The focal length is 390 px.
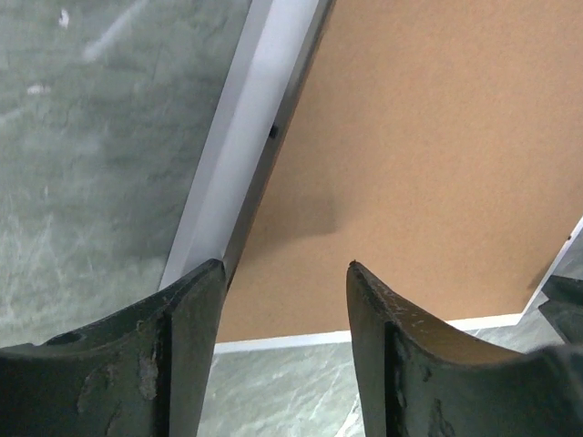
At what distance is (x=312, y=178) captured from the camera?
169mm

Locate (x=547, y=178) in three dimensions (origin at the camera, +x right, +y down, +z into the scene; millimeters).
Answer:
(179, -28, 270)

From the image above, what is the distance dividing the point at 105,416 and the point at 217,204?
0.101 m

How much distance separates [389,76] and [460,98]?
0.165ft

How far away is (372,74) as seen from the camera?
157 mm

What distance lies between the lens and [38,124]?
11.5cm

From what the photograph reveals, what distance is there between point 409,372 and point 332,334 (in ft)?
0.558

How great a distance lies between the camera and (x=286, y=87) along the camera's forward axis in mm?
147

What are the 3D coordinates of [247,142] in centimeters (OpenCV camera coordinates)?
(-1.7, -2.9, 15.0)

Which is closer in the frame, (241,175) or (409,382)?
(409,382)

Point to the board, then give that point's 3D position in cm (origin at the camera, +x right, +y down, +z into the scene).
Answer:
[459,137], at (8.7, -4.2, 20.2)

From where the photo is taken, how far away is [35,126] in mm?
115

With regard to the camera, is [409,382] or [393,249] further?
[393,249]

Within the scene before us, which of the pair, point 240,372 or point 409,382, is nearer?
point 409,382

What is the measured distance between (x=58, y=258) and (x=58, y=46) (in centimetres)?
6.9

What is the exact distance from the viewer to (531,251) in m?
0.311

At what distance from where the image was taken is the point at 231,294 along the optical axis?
0.179 metres

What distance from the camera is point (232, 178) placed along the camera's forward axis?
155 mm
